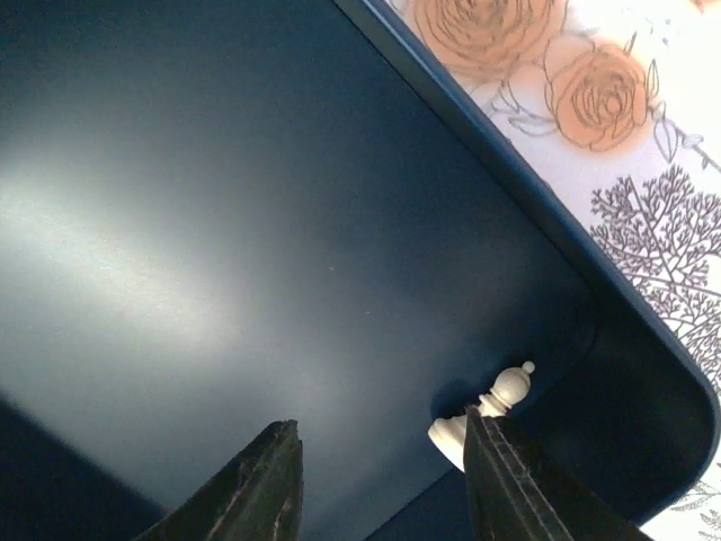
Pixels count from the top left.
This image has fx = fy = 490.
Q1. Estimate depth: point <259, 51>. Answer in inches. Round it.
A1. 5 in.

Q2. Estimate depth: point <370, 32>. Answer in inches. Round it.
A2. 5 in.

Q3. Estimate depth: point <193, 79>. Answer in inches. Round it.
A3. 5 in.

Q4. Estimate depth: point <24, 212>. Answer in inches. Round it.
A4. 5 in.

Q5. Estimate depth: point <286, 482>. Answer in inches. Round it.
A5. 3 in.

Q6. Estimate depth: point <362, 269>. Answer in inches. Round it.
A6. 6 in.

